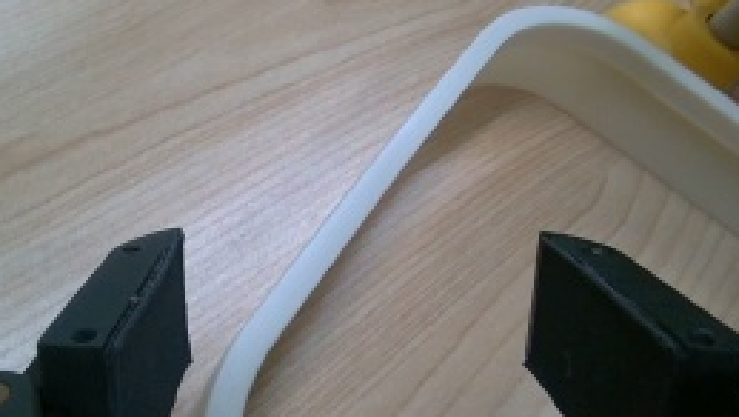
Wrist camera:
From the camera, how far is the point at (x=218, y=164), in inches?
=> The camera is 6.0 inches from the point at (x=218, y=164).
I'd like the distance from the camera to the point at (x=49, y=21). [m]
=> The depth is 0.155 meters.
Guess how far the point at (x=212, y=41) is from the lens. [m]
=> Its depth is about 0.171 meters.
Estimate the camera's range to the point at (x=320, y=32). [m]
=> Somewhere near 0.186 meters.
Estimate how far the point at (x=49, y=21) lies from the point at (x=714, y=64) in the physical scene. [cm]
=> About 19.2 centimeters apart.
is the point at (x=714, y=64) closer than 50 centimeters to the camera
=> yep
